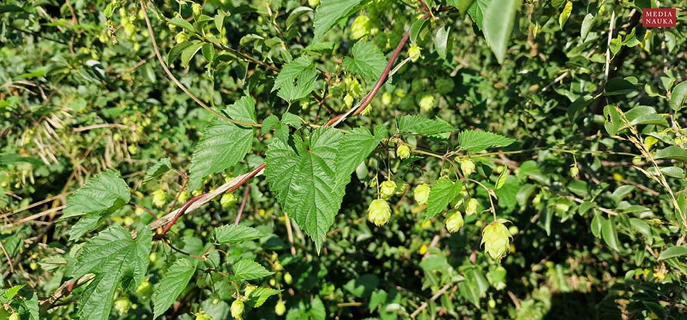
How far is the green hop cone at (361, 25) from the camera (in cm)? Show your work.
Edge pixels: (360, 14), (360, 38)
Real size ≈ 2.6 cm
Size in pixels = 38 - 14 = 24 px
Focal length ≈ 730 px
Distance from the camera = focal length × real size / size in pixels = 730 × 2.6 / 24 = 79.1 cm
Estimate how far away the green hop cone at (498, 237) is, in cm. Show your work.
Edge pixels: (497, 220), (497, 261)
Real size ≈ 3.5 cm
Size in pixels = 261 - 220 = 41 px
Distance from the camera = focal length × real size / size in pixels = 730 × 3.5 / 41 = 62.3 cm
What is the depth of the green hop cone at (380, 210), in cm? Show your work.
Edge pixels: (379, 198), (379, 226)
Real size ≈ 2.5 cm
Size in pixels = 226 - 198 = 28 px
Distance from the camera = focal length × real size / size in pixels = 730 × 2.5 / 28 = 65.2 cm
